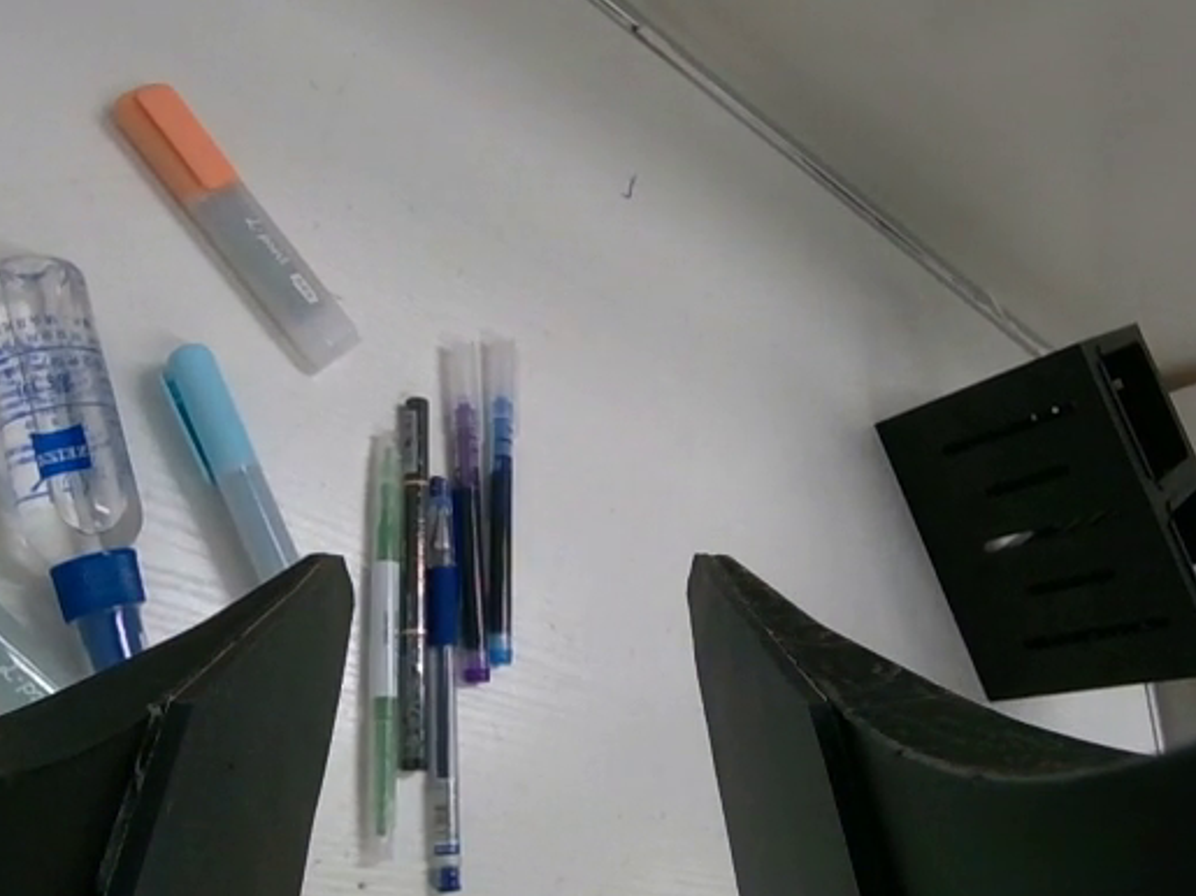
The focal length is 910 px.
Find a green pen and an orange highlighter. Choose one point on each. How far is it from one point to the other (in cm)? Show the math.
Green pen: pixel (388, 463), depth: about 34.6 cm
Orange highlighter: pixel (152, 114), depth: about 31.5 cm
Gap across the image: about 14.4 cm
Depth gap = 34.6 - 31.5 = 3.1 cm
Total distance = sqrt(gap across the image^2 + depth gap^2) = sqrt(14.4^2 + 3.1^2) = 14.7 cm
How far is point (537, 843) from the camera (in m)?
0.337
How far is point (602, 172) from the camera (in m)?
0.487
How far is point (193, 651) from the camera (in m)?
0.101
